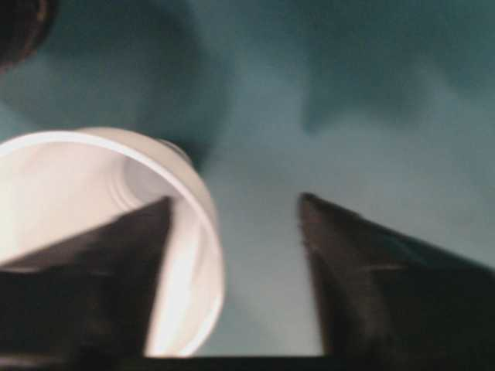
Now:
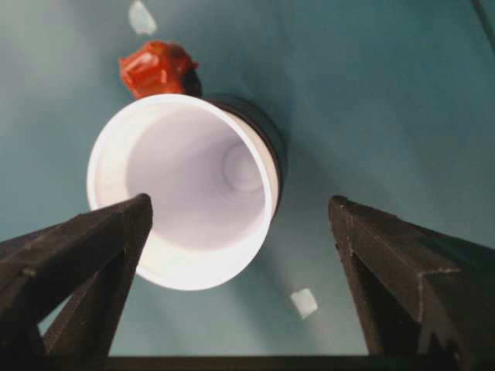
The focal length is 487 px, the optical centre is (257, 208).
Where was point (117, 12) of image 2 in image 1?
out of view
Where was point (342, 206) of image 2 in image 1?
on the gripper
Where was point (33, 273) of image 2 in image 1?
on the gripper
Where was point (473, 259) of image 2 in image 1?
on the gripper
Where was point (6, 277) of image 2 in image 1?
on the gripper
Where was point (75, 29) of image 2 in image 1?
out of view
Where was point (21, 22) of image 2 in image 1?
out of view
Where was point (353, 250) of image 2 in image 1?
on the gripper
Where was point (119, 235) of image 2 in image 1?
on the gripper
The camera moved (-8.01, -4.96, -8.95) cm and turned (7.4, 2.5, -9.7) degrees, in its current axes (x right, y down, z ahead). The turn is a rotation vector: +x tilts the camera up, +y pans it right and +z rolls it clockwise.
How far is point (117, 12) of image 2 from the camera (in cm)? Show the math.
Match in image 1: out of view, so can't triangulate
Depth by eye: about 26.2 cm
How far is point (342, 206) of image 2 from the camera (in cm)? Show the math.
Match in image 1: it moves with the camera, so can't triangulate
Depth by eye: about 11.1 cm
